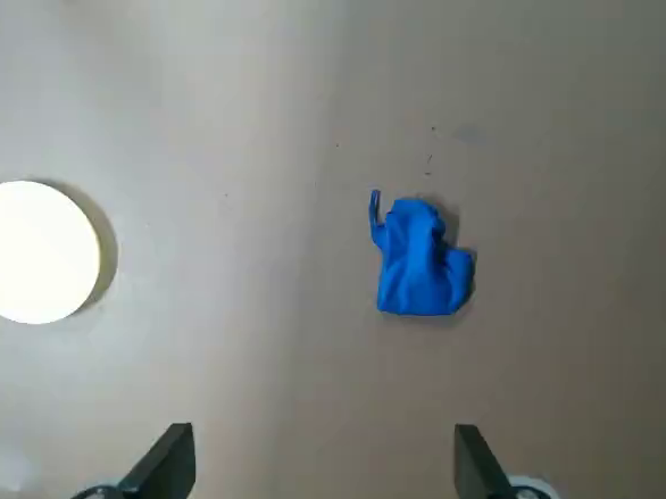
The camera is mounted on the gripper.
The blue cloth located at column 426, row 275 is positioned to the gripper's right.
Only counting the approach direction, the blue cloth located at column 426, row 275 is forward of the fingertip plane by 39.2 centimeters.
